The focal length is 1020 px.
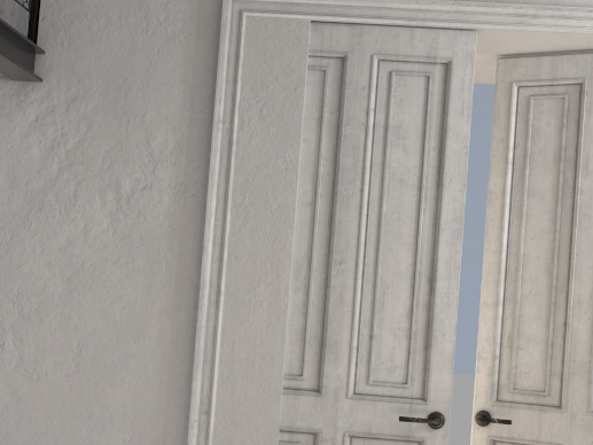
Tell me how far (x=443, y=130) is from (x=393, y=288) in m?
0.78

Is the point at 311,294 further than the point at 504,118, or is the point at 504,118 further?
the point at 504,118

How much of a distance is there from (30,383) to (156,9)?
1874mm

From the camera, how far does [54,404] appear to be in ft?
15.9

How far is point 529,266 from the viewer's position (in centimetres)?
495

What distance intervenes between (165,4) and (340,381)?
1.98m

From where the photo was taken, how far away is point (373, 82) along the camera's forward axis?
15.8ft

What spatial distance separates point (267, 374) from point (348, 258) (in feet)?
2.16

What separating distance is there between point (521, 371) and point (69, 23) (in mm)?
2757

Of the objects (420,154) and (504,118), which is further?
(504,118)

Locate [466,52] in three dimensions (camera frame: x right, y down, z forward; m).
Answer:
(0.80, -0.80, 4.79)

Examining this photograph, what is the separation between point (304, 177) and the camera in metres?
4.84

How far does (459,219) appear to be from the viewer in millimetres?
4701

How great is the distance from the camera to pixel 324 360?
4705mm

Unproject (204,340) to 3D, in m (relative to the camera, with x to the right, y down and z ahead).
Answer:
(-0.43, 0.55, 4.76)

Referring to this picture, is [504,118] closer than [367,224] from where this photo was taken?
No

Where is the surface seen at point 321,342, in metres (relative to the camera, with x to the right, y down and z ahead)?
(0.12, 0.56, 4.74)

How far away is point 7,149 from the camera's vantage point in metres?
5.02

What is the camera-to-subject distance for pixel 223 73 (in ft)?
16.0

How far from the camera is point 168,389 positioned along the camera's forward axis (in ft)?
15.7

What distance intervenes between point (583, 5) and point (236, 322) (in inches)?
86.1
